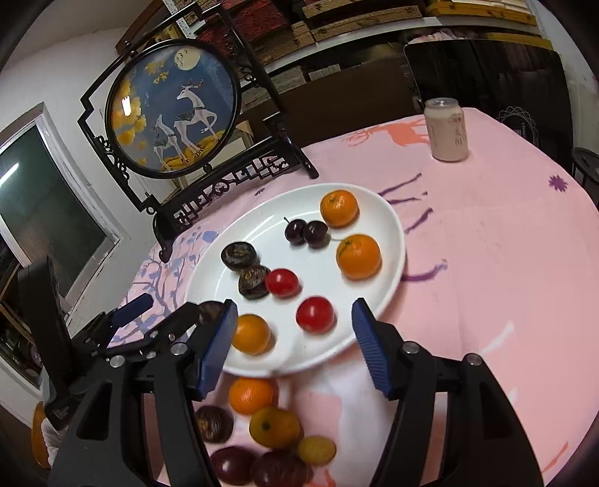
<question>Let me know the depth of the pink drink can at <446, 129>.</question>
<answer>From the viewpoint of this photo, the pink drink can at <446, 129> is 24.2 cm away.</answer>
<question>Now find how far pixel <338, 213> is from the tomato at <315, 314>.</question>
<answer>The distance of the tomato at <315, 314> from pixel <338, 213> is about 12.5 cm.</answer>
<question>delta depth pixel <291, 121> vs the tomato at <315, 314>?</question>
<answer>With the tomato at <315, 314> set to zero depth, pixel <291, 121> sits at 87.3 cm.</answer>
<question>The mandarin at <274, 427> from the white plate at <389, 240>, distance?</question>
<answer>Measured in 3D, the distance from the mandarin at <274, 427> to the white plate at <389, 240> is 18.5 cm.</answer>
<question>How long would a straight line from the pink drink can at <446, 129> to pixel <157, 84> be?</question>
<answer>The actual distance between the pink drink can at <446, 129> and pixel <157, 84> is close to 51.9 cm.</answer>
<question>How far is the mandarin at <274, 427> from me, looking through this camera?</question>
<answer>The mandarin at <274, 427> has a depth from the camera of 11.5 cm.</answer>
